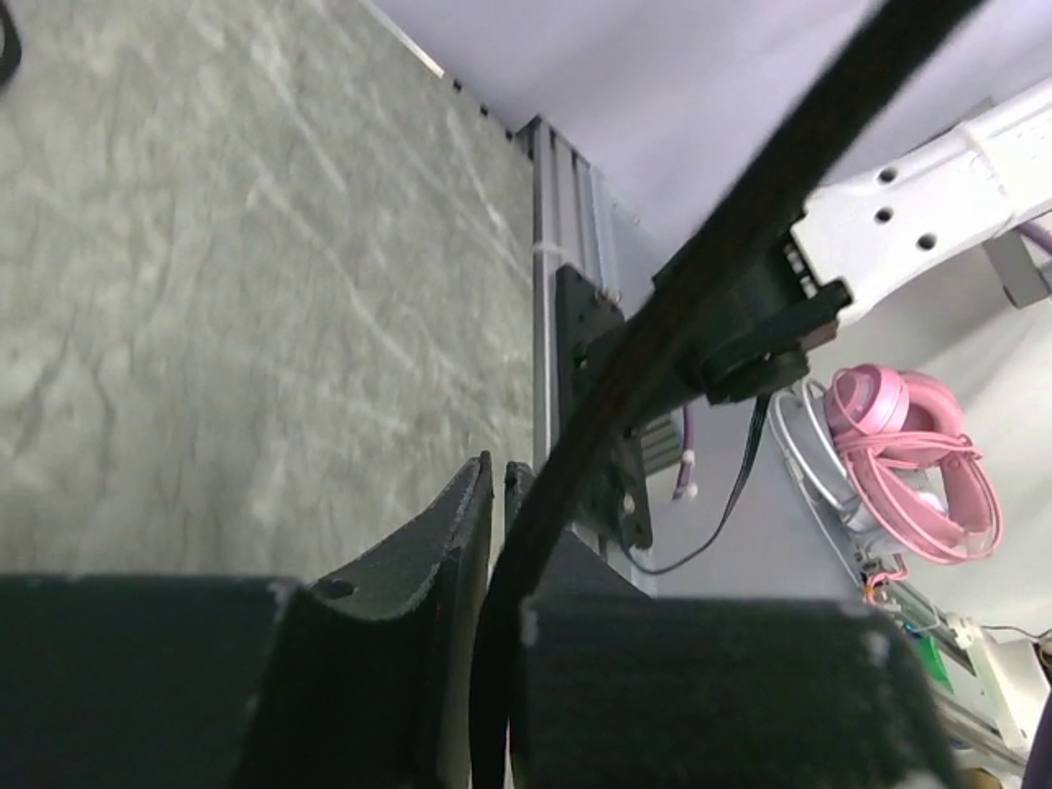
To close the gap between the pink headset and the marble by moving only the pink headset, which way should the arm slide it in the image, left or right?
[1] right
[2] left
[2] left
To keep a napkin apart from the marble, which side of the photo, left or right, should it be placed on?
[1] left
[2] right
[2] right
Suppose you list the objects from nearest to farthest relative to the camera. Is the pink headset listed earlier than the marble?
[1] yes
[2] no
[2] no
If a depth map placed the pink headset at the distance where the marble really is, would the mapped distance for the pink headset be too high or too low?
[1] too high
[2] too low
[2] too low
